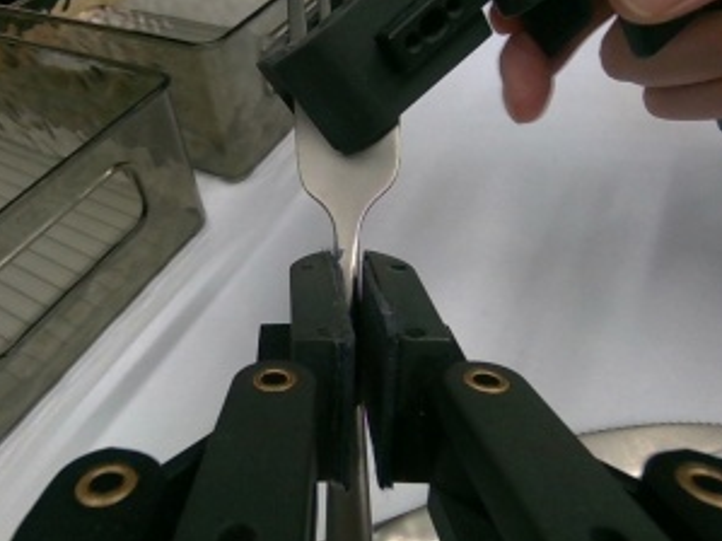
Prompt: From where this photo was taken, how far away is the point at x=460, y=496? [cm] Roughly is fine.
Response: Depth: 7 centimetres.

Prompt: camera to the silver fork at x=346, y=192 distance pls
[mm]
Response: 107 millimetres, roughly.

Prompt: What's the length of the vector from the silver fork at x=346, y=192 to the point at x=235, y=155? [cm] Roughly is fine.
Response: Roughly 17 centimetres.

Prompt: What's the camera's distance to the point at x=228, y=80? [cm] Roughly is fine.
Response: Approximately 23 centimetres.

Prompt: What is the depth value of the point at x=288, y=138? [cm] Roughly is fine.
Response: Approximately 29 centimetres.

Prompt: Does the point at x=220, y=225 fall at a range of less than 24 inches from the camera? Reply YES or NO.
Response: YES

